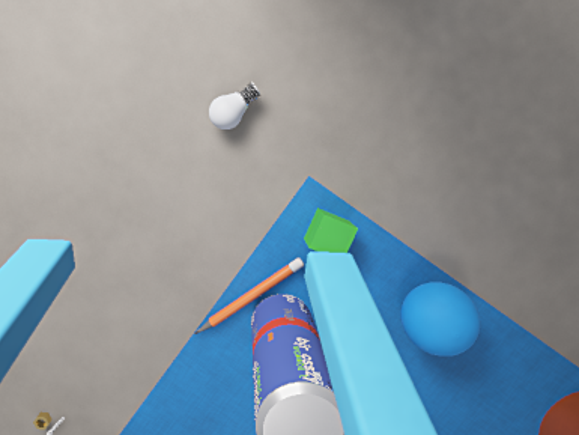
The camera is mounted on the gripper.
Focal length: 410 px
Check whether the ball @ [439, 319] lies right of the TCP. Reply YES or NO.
YES

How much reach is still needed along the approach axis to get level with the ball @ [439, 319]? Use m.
About 0.142 m along the axis.

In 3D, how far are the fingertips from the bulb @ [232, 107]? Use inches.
About 8.3 in.

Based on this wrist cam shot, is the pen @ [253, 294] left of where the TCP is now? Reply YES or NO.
NO

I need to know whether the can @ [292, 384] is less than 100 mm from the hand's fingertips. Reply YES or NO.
NO

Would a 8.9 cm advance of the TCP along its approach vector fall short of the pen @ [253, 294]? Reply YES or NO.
YES

